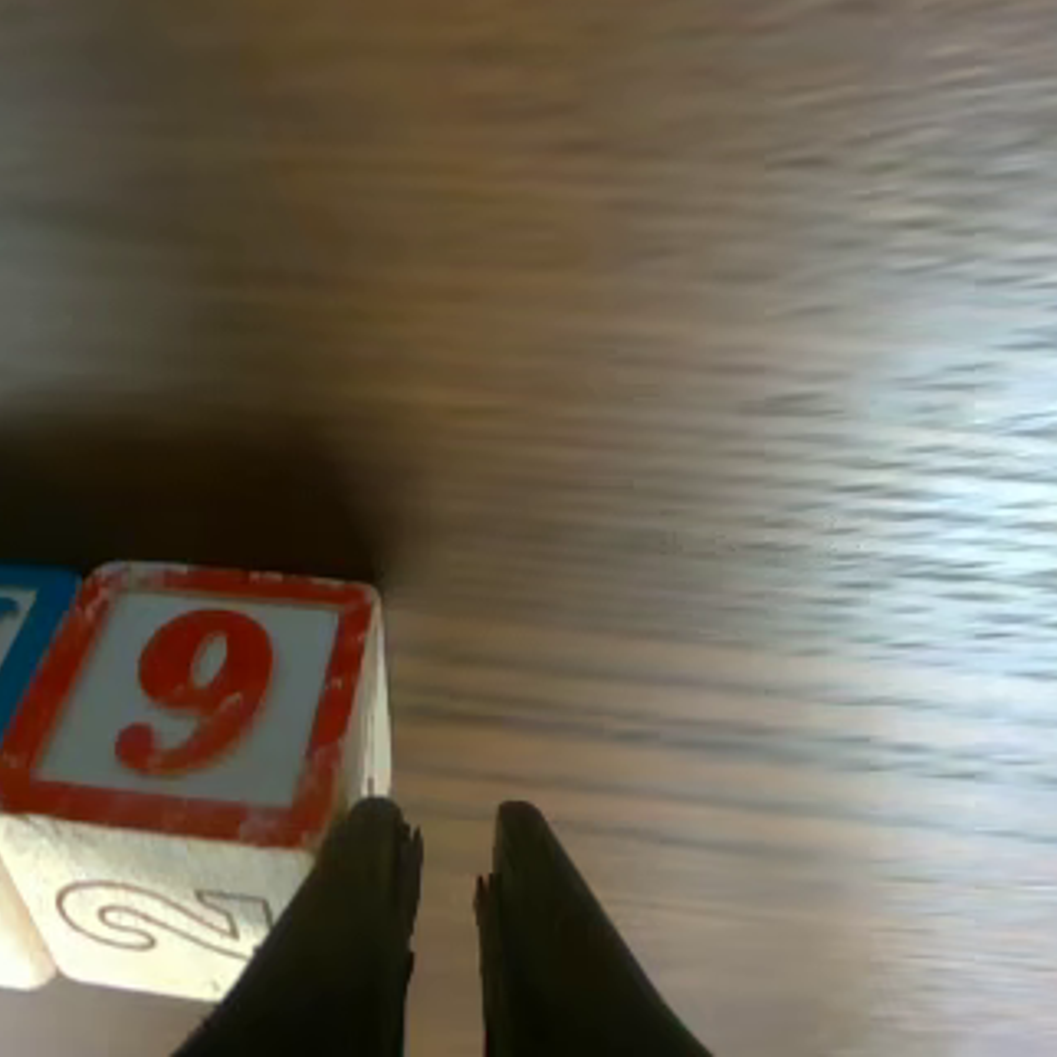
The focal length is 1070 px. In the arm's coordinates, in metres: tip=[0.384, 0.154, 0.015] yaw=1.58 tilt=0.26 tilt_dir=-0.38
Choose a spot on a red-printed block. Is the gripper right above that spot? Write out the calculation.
Red-printed block: at (198, 743)
Spot straight below the gripper: (461, 658)
Gap right in the picture ≈ -0.021 m
Gap up in the picture ≈ 0.010 m (as if seen from straight overhead; perspective puts the point's pixel below the landing spot)
Picture right, in the arm's axes = (cos(yaw), sin(yaw)) = (cos(1.58), sin(1.58)) = (-0.009, 1.000)
Picture up, in the arm's axes = (-sin(yaw), cos(yaw)) = (-1.000, -0.009)
Move = gap right × picture right + gap up × picture up = -0.021 × (-0.009, 1.000) + 0.010 × (-1.000, -0.009) = (-0.010, -0.021) m
New position = tip + move = (0.384, 0.154) + (-0.010, -0.021) = (0.374, 0.133) m
Length of the move = √((-0.010)² + (-0.021)²) = 0.023 m
Lined up (within 0.02 m)? 0.023 ≥ 0.02, so no
